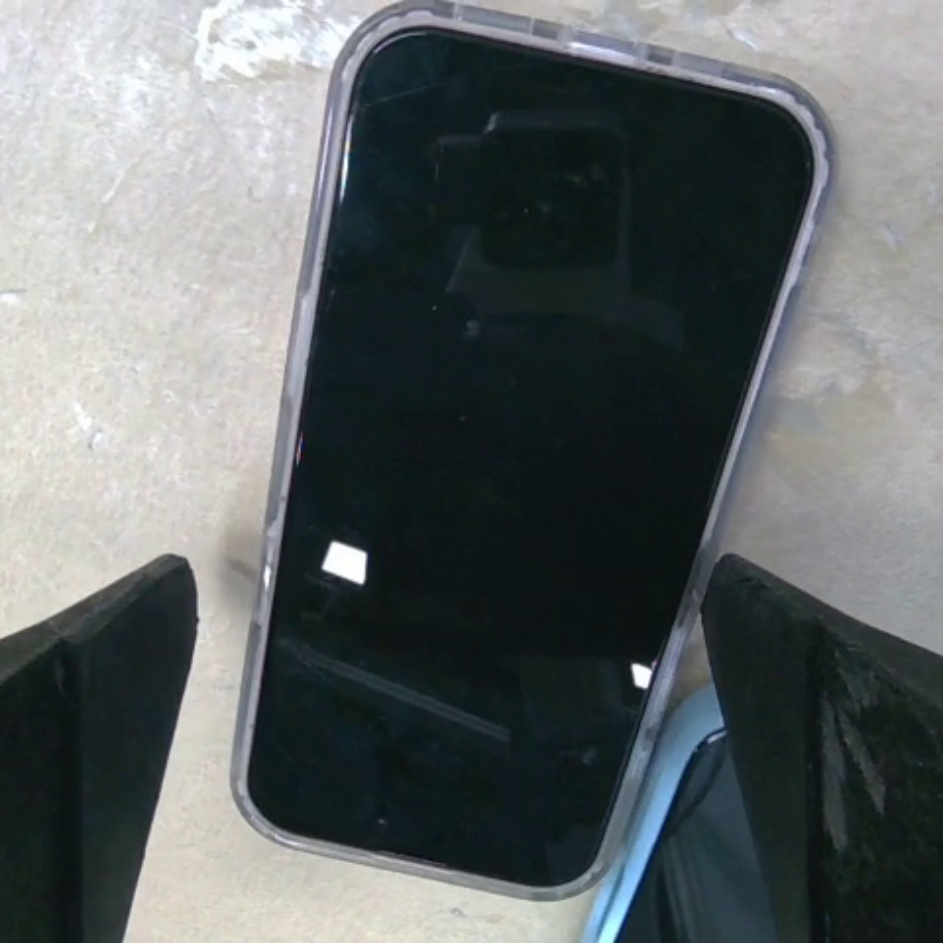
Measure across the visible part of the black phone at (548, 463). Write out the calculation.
Actual size: about 7.3 cm
Edges: (283, 405), (717, 500)
Size in pixels = sqrt((717 - 283)^2 + (500 - 405)^2) = 444 px
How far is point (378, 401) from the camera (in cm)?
13.8
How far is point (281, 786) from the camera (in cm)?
16.4
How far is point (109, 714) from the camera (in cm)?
11.1
